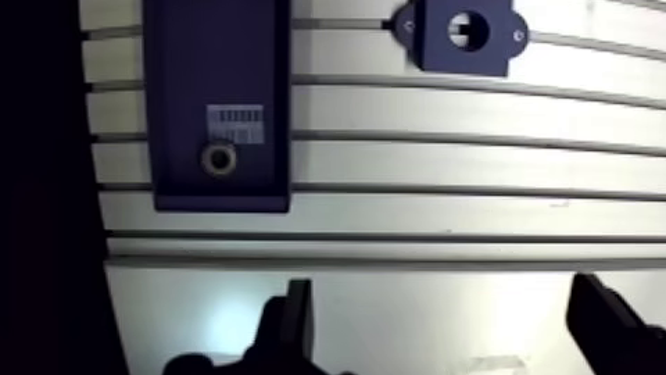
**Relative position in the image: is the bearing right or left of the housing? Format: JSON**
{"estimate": "left"}

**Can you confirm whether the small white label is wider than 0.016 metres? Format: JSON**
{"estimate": true}

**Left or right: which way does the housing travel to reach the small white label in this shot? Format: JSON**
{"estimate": "left"}

